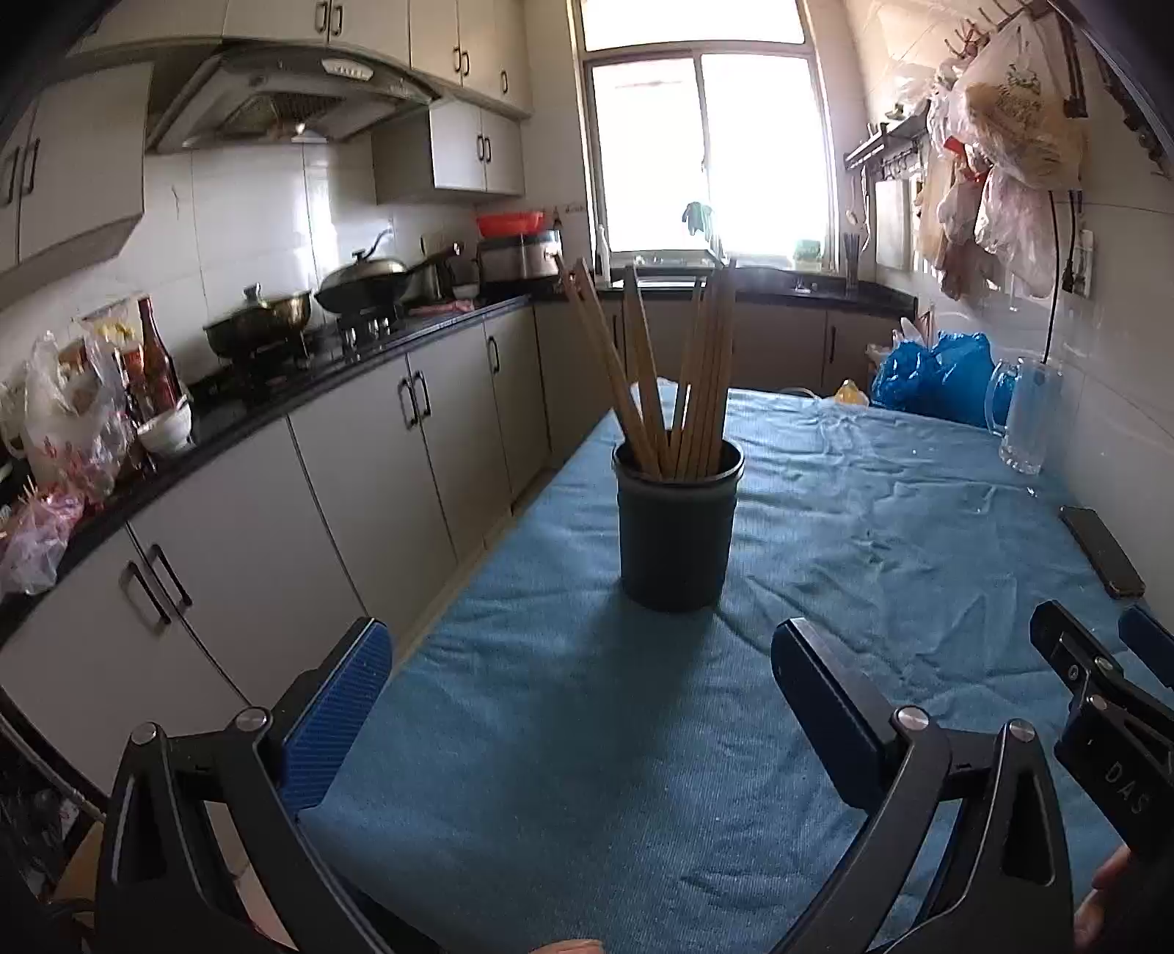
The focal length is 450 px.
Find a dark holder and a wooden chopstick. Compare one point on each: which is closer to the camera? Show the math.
Dark holder: pixel (674, 528), depth ≈ 26.0 cm
Wooden chopstick: pixel (633, 306), depth ≈ 29.3 cm
Comparison: 26.0 < 29.3
Answer: dark holder
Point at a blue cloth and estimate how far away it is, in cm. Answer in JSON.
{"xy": [577, 763], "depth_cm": 20.2}
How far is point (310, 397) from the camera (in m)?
0.79
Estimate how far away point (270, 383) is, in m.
0.82
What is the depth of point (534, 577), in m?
0.33
